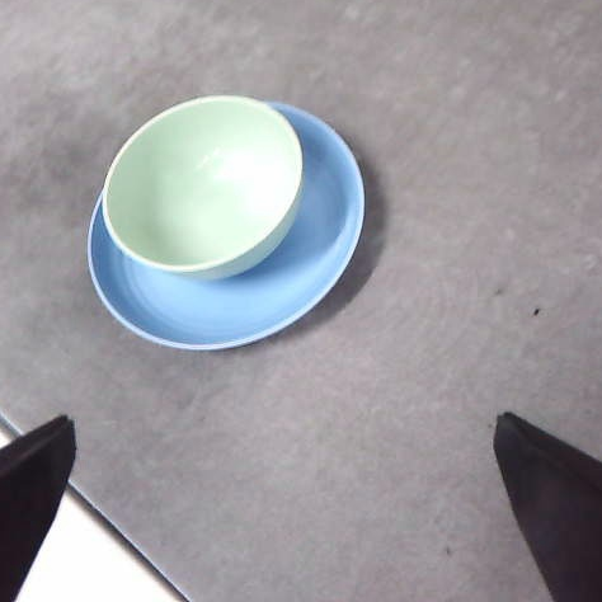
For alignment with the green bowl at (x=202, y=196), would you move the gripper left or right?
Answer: left
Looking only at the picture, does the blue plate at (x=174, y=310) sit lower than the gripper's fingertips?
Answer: No
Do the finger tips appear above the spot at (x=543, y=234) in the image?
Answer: No
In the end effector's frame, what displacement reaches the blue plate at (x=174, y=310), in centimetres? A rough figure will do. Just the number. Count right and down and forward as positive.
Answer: [-8, 8, 26]
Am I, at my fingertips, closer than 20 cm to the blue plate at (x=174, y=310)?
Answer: No
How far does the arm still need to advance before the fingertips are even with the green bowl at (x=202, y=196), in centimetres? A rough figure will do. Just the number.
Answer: 32
